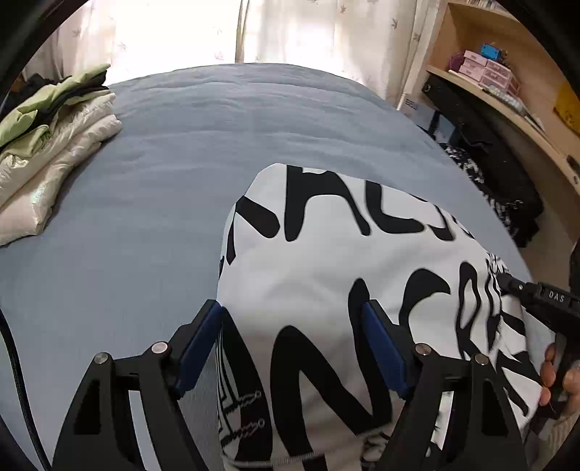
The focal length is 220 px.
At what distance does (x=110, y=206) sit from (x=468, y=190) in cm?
62.2

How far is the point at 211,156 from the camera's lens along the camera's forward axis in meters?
0.250

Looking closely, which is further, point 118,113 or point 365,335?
point 118,113

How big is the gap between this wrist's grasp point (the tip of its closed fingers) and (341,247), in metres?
0.046

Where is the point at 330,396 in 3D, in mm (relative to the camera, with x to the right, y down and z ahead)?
(20, 76, 93)

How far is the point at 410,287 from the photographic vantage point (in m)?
0.129

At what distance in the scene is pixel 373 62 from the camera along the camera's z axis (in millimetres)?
696

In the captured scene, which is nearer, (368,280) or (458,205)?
(368,280)

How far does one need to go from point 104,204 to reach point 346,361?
0.265m

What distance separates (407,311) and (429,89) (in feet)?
3.730

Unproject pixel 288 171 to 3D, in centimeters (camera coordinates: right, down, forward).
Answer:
(0.0, -5.6, 16.4)

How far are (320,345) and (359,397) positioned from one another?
1.46 inches

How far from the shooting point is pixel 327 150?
1.017 feet

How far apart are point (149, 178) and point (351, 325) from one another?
24.6 centimetres

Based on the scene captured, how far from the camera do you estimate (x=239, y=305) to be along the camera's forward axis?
11.3 centimetres

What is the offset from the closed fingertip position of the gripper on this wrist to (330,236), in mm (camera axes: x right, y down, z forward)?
(26, -40, 6)

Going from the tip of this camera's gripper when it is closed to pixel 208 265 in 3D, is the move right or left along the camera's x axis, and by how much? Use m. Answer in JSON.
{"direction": "left", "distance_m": 0.063}

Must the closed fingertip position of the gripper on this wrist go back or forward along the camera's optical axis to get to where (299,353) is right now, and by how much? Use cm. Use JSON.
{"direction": "back", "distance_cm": 2.9}

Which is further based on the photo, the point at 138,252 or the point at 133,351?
the point at 138,252

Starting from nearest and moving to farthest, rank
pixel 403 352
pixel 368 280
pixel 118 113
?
pixel 403 352 < pixel 368 280 < pixel 118 113

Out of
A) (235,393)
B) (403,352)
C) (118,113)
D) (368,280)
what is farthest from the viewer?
(118,113)

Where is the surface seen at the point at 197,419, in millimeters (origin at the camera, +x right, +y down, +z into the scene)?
(-58, 110, 102)

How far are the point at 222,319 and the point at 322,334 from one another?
5.3 centimetres

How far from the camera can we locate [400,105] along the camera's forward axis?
860 millimetres

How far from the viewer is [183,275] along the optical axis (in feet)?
0.522

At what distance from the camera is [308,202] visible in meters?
0.149

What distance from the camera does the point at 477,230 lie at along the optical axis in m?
0.285
